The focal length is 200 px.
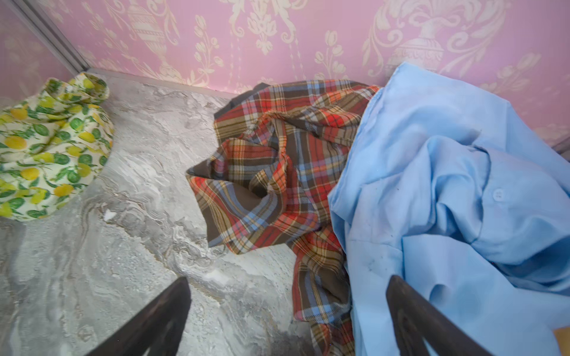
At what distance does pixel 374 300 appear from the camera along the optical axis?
18.7cm

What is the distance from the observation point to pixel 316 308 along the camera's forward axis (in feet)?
0.71

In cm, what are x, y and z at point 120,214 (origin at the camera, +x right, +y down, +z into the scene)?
(-28.7, 6.7, 34.6)

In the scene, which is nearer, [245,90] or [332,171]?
[332,171]

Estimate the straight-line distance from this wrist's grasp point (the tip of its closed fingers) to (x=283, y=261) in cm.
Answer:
21.5

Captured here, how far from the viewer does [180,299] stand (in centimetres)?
8.8

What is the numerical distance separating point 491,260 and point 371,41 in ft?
1.09

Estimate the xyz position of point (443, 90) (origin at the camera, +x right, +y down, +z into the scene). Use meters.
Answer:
(0.236, -0.117, 0.302)

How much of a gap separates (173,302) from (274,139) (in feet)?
0.76

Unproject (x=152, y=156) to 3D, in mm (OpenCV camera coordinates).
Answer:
(-275, -32, 409)

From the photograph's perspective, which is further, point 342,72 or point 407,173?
point 342,72

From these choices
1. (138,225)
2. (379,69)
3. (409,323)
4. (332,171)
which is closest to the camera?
(409,323)

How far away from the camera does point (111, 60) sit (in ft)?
1.85

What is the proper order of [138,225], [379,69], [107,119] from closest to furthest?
[138,225] < [379,69] < [107,119]

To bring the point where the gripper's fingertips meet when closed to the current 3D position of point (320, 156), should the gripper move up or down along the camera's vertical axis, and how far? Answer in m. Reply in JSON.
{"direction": "up", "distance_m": 0.070}

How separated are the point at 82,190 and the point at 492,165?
0.62 metres

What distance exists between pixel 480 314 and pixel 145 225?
1.450 feet

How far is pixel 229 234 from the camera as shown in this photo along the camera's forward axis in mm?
261

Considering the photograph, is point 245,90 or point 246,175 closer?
point 246,175

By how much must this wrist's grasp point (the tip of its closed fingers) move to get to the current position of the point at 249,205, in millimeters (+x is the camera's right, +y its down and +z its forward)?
(-41, -17, 132)

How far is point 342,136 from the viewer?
0.24m

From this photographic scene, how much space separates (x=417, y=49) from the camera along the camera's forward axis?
32.6 cm

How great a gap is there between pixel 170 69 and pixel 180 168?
0.965ft

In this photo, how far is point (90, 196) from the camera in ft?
1.21

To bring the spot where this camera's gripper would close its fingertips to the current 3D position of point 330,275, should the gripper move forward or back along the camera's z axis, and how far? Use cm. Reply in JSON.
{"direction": "forward", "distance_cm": 12.6}

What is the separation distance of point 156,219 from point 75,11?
532 mm

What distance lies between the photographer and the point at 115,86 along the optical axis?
1.731 ft
